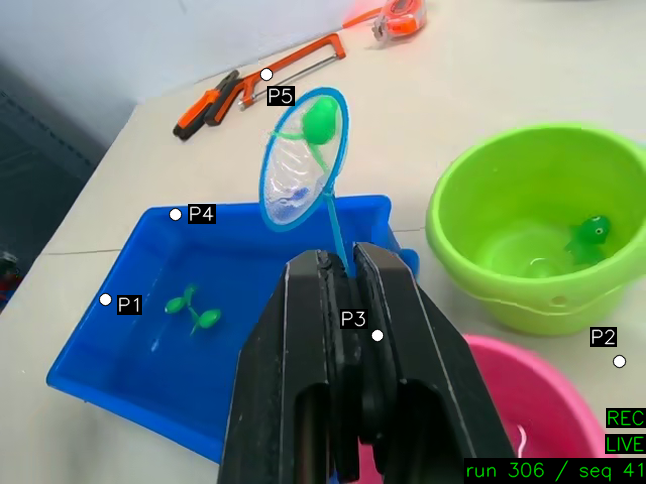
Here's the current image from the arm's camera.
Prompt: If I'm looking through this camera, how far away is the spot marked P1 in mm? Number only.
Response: 381

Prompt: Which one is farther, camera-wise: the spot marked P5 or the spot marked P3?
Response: spot marked P5

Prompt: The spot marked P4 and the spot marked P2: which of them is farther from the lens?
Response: spot marked P4

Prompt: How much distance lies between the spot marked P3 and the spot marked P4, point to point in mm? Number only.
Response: 389

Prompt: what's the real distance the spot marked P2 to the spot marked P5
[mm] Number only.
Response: 594

